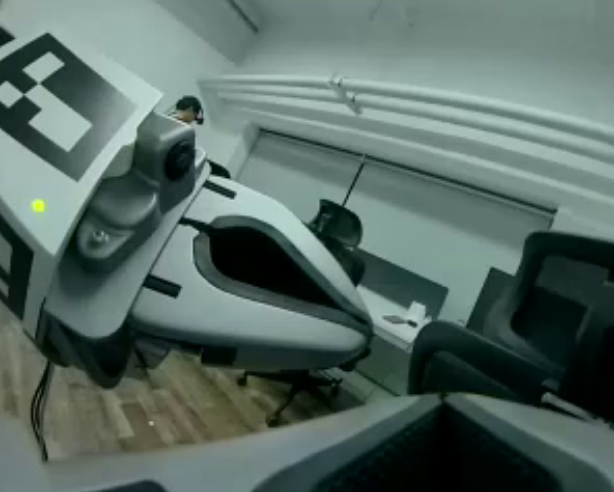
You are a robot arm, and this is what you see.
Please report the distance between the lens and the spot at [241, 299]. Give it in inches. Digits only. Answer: 5.0
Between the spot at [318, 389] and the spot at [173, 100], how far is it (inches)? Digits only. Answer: 137.0
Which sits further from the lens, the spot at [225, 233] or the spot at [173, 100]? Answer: spot at [173, 100]
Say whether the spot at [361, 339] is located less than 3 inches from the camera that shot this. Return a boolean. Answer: false
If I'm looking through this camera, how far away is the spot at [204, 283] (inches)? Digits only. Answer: 5.0
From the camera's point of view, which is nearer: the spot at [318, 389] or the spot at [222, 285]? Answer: spot at [222, 285]
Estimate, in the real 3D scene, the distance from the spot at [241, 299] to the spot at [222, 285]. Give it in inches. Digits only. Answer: 0.4
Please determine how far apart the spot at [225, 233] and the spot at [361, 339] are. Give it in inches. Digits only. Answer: 3.1
